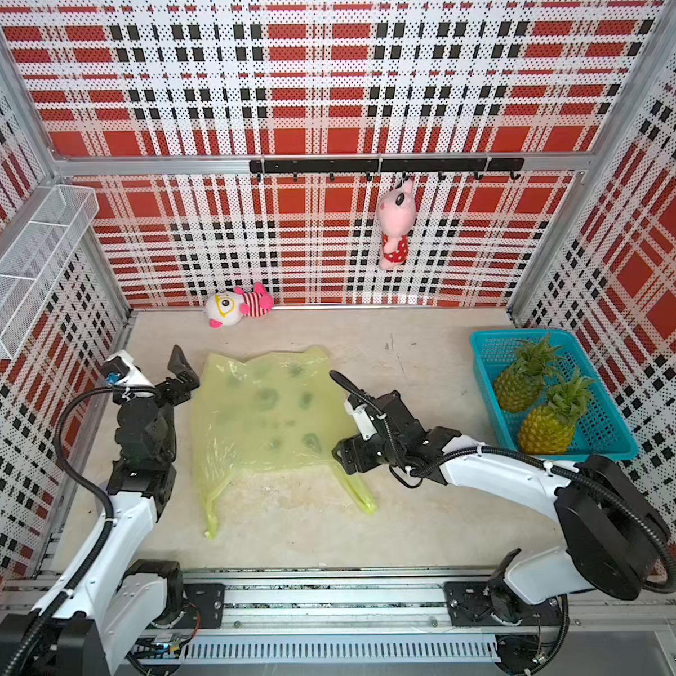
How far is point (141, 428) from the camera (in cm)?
57.6
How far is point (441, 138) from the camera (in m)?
0.89
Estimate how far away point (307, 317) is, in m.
1.23
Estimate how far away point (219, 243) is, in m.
1.11
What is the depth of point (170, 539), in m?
0.84
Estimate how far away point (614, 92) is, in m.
0.82
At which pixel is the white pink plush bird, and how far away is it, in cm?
(223, 309), 114.2 cm
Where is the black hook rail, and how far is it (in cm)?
(330, 168), 89.9 cm
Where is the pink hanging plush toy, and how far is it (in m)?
(395, 210), 0.923 m
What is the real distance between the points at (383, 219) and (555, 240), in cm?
47.6
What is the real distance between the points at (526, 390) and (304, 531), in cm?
57.8
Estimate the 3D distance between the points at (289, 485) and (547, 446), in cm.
55.1
